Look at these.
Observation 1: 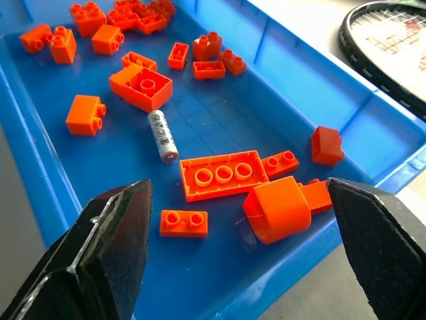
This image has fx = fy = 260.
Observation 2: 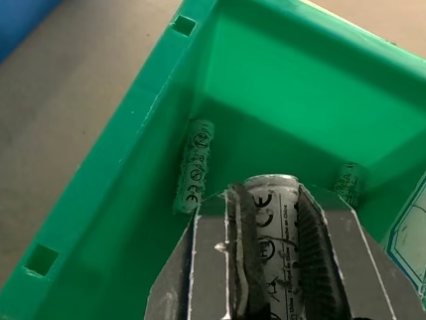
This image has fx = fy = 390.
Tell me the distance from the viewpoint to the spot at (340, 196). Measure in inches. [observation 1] 4
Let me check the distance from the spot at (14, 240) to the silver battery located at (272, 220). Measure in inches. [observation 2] 5
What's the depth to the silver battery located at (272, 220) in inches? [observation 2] 4
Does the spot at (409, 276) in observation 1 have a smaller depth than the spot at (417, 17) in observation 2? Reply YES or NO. YES
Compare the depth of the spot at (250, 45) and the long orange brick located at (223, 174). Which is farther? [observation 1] spot at (250, 45)
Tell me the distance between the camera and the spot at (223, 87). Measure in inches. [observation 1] 10
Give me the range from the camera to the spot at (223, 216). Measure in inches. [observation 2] 3
